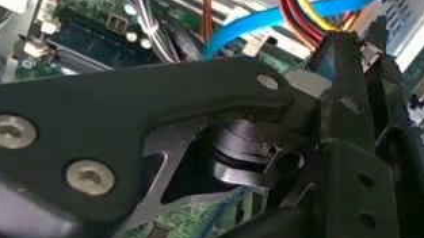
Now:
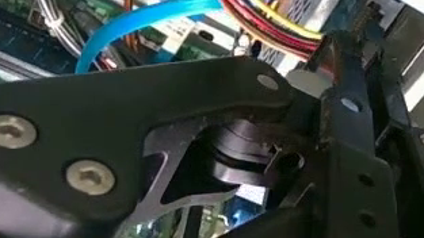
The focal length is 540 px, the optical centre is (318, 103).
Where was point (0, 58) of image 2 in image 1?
[76, 61]
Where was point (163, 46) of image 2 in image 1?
[243, 51]
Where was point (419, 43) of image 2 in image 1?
out of view
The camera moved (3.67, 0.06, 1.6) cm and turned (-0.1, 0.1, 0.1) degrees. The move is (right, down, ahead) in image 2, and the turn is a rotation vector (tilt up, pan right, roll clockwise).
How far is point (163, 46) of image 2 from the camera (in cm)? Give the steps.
In image 1: (243, 51)
Lens distortion: small
Without the rotation = (243, 51) rotated by (0.1, -0.1, -0.1) degrees = (242, 50)
Shift in x = 242 − 163 = 79 px
Pixels from centre = 242 − 318 = -76 px
Depth = (focal length × move right − pixels from centre × move ahead) ÷ shift = (540 × 3.67 − (-76) × 1.6) ÷ 79 = (1981.8 − (-121.6)) ÷ 79 = 2103.4 ÷ 79 = 26.6 cm
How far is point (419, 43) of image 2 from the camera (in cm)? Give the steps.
In image 1: out of view, so can't triangulate
Depth by eye ≈ 16.5 cm
